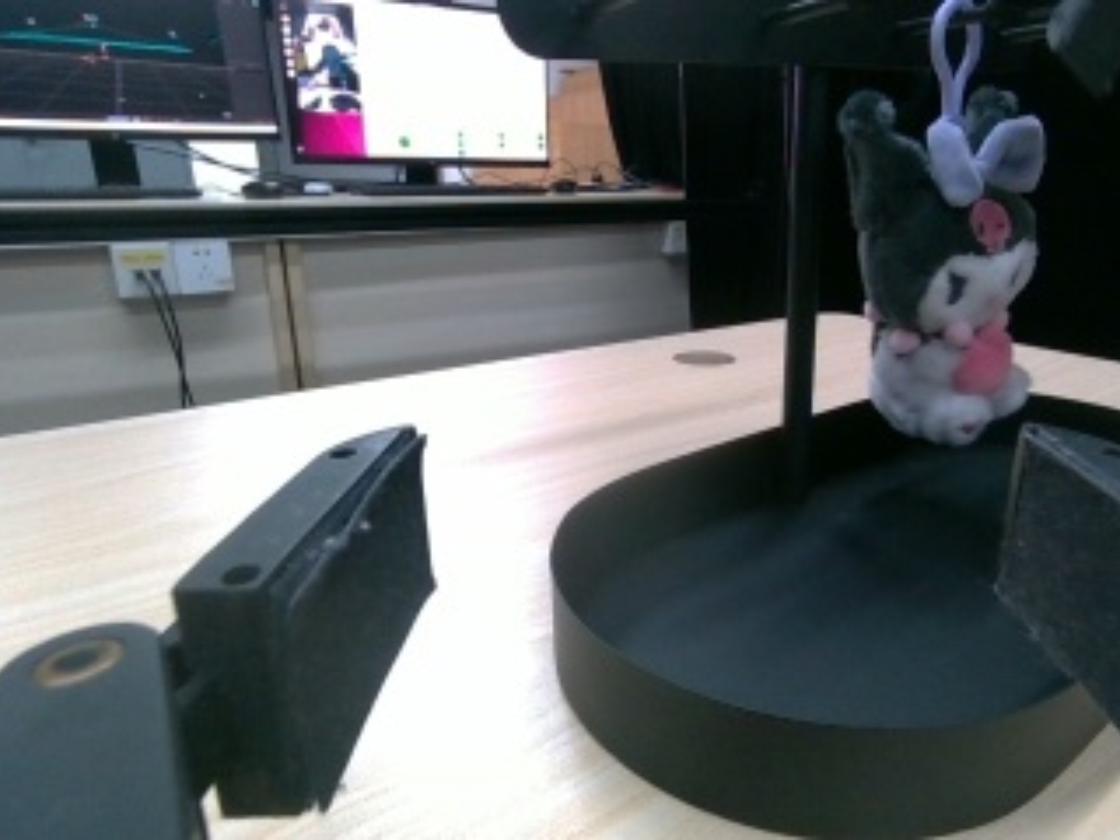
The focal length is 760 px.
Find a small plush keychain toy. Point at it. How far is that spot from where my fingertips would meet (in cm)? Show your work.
Where the fingertips would meet: pixel (709, 463), depth ≈ 11.2 cm
Small plush keychain toy: pixel (943, 211), depth ≈ 25.8 cm
Ahead = object depth - fingertip depth = 25.8 - 11.2 = 14.6 cm
Right of the fingertips ≈ 9.4 cm
Down from the fingertips ≈ -7.7 cm
Total distance = √(ahead² + right² + down²) = √(14.6² + 9.4² + (-7.7)²) = 19.0 cm
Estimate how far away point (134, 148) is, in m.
1.534
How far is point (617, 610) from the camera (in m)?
0.241
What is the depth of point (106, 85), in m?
1.414
